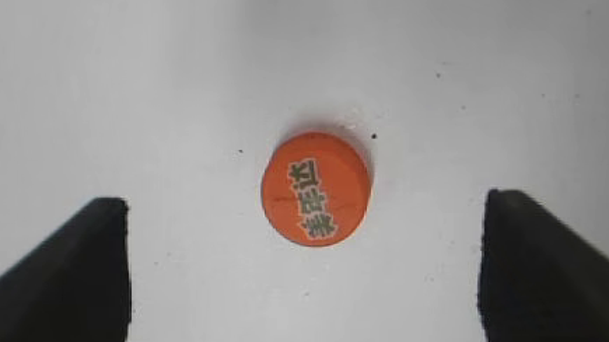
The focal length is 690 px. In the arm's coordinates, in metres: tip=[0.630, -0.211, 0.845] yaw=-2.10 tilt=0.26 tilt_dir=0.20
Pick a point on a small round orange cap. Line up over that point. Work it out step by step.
Small round orange cap: at (315, 187)
Going straight down, the gripper lands at: (342, 144)
Error right in the image ~ -0.007 m
Error up in the image ~ -0.010 m
Image right, in the arm's axes = (cos(yaw), sin(yaw)) = (cos(-2.10), sin(-2.10)) = (-0.505, -0.863)
Image up, in the arm's axes = (-sin(yaw), cos(yaw)) = (0.863, -0.505)
Move = error right * image right + error up * image up = -0.007 * (-0.505, -0.863) + (-0.010) * (0.863, -0.505) = (-0.005, 0.011) m
New position = tip + move = (0.630, -0.211) + (-0.005, 0.011) = (0.625, -0.200) m
Distance to move = sqrt((-0.005)**2 + 0.011**2) = 0.012 m
Lined up already (within 0.02 m)? 0.012 < 0.02, so yes
